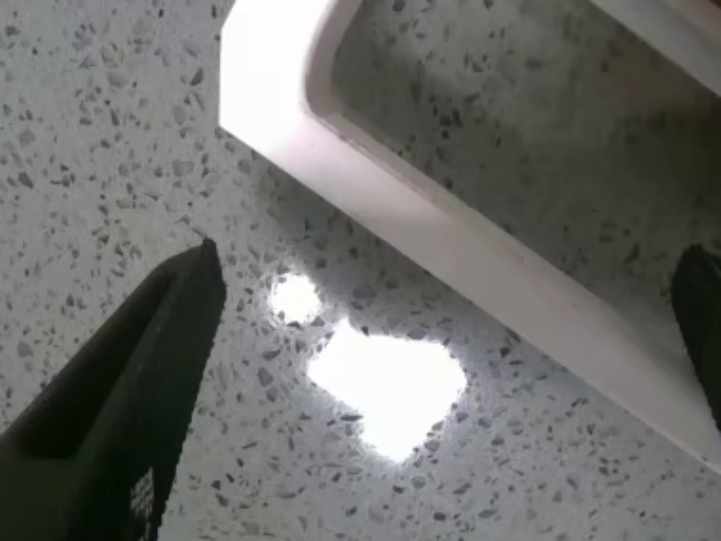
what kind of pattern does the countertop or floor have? scattered grey speckles
What's the z-distance of the spot at [670, 90] from the camera in cm? 12.9
So how far away from us is the spot at [327, 219] in this picture in cm? 15.1
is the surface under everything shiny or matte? shiny, it's reflecting bright light
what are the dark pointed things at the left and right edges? the gripper's fingers
Which one's nearer, the spot at [249, 190] or the spot near [422, 217]? spot near [422, 217]
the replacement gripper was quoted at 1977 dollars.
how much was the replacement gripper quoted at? it was quoted at 1977 dollars.
What's the distance between the spot near [422, 217] and the spot at [670, 90] in cm? 6.6
